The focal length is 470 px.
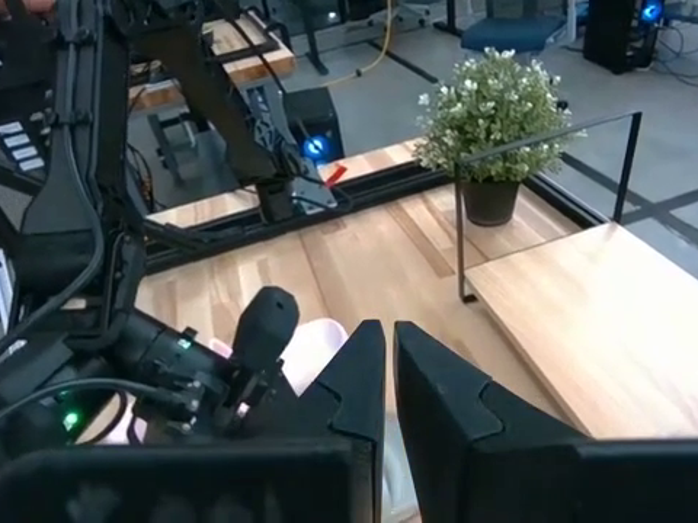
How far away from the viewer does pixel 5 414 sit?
0.830 feet

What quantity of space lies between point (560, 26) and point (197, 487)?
11.719 ft

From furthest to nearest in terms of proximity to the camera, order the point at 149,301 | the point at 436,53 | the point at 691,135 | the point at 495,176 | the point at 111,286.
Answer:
the point at 436,53 > the point at 691,135 > the point at 149,301 > the point at 495,176 > the point at 111,286

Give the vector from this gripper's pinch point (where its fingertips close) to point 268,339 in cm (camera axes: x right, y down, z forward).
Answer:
(-6.4, 3.3, 20.2)

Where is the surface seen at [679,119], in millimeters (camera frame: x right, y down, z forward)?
(2068, -886, 2898)

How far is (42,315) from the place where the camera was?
0.929ft

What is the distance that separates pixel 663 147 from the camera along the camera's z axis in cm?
266.8

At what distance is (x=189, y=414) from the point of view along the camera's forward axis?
0.290 m

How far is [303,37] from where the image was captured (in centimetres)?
518.6

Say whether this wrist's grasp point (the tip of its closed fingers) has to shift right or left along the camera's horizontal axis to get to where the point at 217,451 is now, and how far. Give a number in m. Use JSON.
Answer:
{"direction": "left", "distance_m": 0.022}

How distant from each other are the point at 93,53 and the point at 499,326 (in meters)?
0.421

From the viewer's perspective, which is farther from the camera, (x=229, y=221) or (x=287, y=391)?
(x=229, y=221)

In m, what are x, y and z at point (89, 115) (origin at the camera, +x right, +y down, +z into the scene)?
(-0.176, -0.099, 0.319)

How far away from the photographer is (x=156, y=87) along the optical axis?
1.595 metres

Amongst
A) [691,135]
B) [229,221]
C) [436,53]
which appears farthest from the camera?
[436,53]

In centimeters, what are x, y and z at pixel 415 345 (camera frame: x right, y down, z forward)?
(1.3, 1.6, 9.0)

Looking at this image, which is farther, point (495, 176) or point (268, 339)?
point (495, 176)

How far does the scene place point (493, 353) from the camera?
1.634 ft

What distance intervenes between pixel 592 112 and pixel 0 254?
11.391 ft

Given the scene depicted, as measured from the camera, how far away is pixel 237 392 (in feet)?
1.076

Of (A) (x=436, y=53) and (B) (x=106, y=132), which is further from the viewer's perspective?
(A) (x=436, y=53)

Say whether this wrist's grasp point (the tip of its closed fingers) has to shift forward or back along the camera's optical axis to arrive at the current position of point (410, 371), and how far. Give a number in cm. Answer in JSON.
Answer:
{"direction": "back", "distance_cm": 2.6}

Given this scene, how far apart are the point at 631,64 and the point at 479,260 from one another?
12.672 ft

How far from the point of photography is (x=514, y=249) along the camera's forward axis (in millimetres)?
630

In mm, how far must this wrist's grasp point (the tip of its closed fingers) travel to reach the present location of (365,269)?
539

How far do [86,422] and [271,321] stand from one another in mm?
123

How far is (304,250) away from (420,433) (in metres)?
0.635
